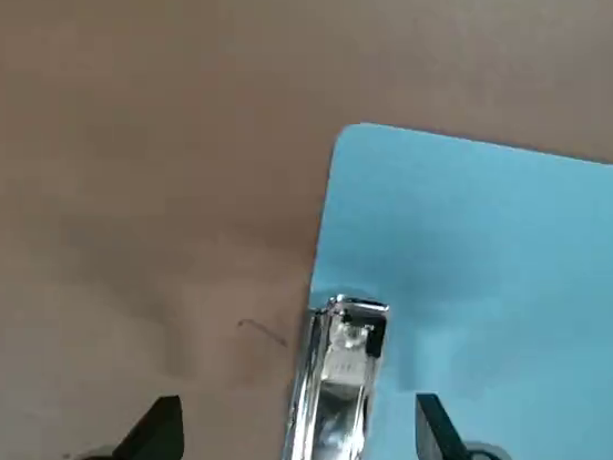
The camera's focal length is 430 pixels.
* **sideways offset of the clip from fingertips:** Right: 14 mm.
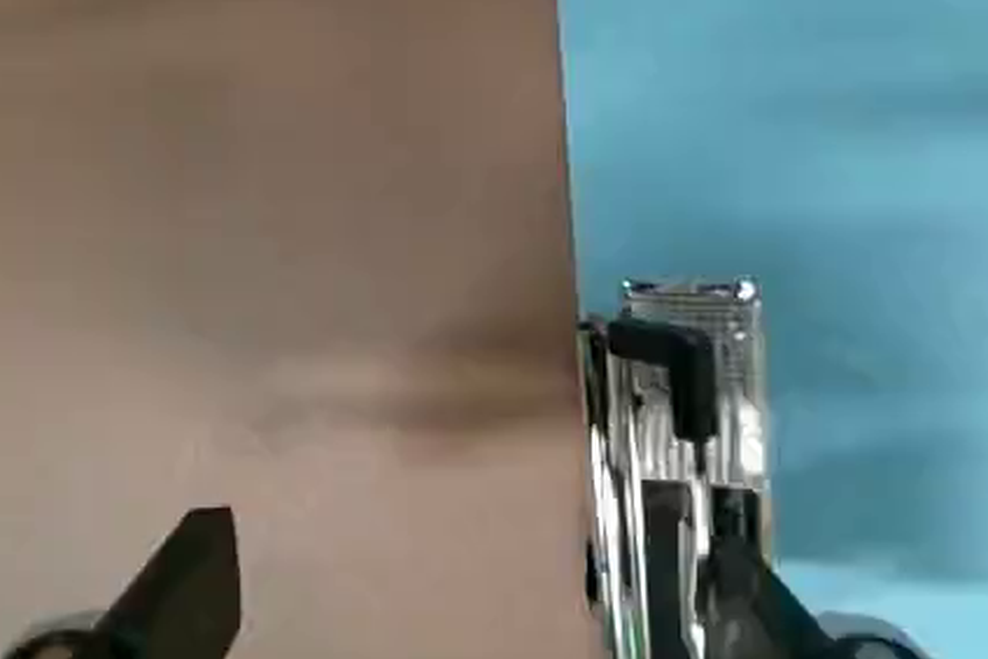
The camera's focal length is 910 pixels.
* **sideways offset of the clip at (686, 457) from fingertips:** Right: 35 mm.
